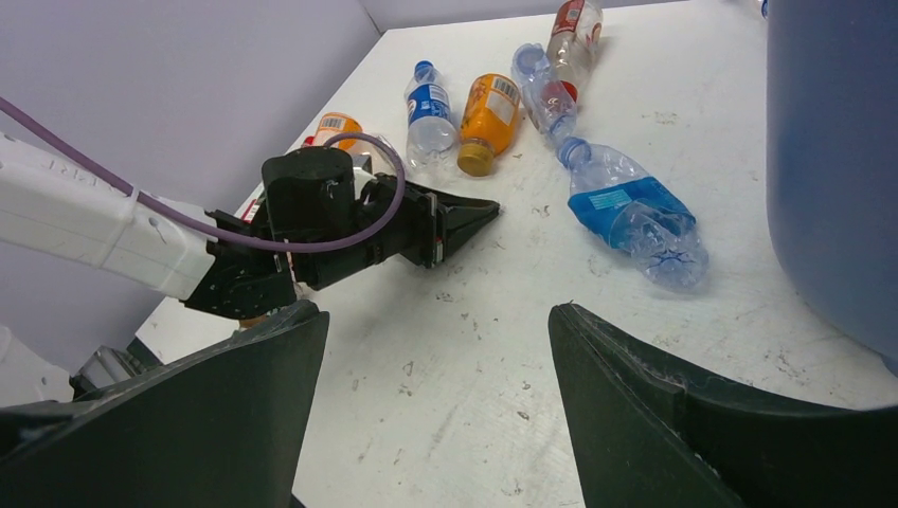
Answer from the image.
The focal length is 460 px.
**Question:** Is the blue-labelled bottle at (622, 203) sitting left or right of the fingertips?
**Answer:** Right, that's it.

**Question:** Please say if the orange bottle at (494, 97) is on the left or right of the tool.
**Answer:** Right, I think.

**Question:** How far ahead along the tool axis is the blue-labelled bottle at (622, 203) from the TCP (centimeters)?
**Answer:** Something like 20.1 centimetres.

